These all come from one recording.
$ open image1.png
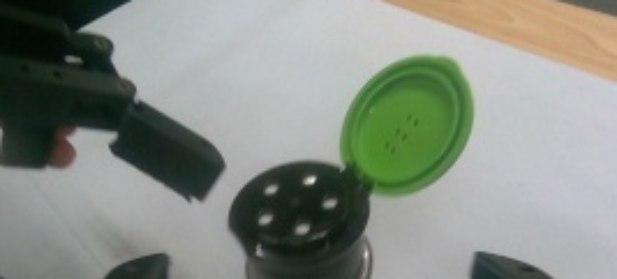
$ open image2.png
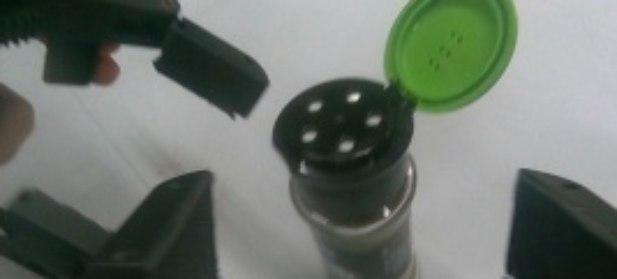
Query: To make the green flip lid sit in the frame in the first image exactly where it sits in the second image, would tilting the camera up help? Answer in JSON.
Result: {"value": "no"}
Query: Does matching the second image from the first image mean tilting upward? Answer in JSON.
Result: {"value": "no"}
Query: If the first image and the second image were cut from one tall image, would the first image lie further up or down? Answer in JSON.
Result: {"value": "up"}
